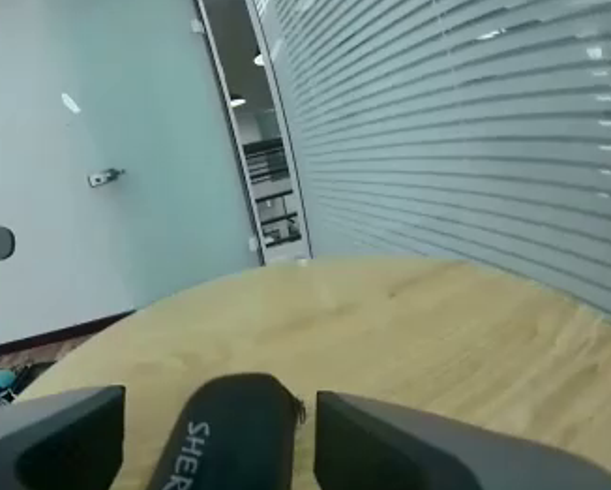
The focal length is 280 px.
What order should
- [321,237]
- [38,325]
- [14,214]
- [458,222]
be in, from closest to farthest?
[458,222] < [321,237] < [14,214] < [38,325]

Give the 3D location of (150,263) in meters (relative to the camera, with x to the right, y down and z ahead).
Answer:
(-0.960, 0.117, 1.589)

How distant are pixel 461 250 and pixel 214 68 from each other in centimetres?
164.1

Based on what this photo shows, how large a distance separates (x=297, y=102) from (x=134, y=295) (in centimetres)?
156.2

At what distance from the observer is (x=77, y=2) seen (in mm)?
1019

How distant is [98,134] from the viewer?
1.282 meters

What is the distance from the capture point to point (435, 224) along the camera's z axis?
1.604 ft

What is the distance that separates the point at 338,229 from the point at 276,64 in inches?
19.80

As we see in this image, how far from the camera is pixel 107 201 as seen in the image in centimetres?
139.5

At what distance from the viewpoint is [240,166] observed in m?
1.680

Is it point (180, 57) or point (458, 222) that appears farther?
point (180, 57)

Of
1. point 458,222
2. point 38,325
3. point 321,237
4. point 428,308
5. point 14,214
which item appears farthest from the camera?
point 38,325

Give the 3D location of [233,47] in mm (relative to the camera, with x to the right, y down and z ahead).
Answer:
(-403, -1328, 1650)

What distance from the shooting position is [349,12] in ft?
1.523

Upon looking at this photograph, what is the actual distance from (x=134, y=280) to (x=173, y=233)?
416 mm

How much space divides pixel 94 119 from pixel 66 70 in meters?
0.367

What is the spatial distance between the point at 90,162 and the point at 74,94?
43.0 cm

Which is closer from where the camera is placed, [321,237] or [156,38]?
[321,237]

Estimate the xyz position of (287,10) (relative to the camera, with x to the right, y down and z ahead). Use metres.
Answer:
(-0.007, -0.581, 0.606)

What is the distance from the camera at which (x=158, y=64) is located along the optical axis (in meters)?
1.329

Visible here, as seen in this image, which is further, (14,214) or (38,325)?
(38,325)

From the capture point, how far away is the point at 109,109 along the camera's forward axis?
127.6 centimetres

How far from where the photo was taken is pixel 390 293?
1.081 feet
